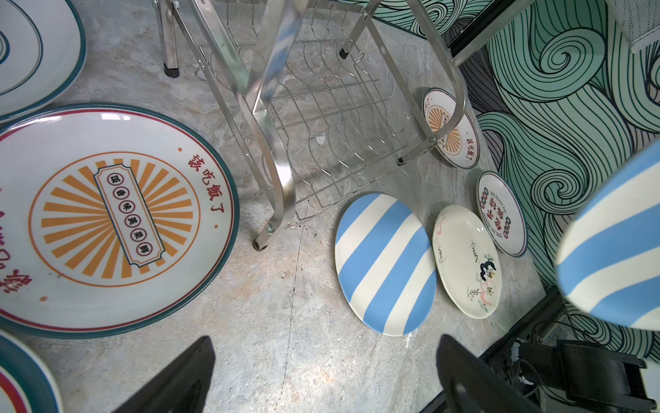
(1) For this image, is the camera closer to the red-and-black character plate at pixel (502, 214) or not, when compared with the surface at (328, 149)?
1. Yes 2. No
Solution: 2
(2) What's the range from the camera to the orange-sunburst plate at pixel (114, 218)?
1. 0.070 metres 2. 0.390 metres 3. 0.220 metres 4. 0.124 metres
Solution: 3
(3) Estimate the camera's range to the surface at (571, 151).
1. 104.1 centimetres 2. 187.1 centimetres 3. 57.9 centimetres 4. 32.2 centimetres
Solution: 3
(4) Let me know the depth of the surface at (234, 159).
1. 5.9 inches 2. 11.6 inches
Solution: 2
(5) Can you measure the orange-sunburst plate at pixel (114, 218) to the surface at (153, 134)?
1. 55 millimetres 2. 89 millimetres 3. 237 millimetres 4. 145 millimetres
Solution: 2
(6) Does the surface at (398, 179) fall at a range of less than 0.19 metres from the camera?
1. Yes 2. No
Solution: 2
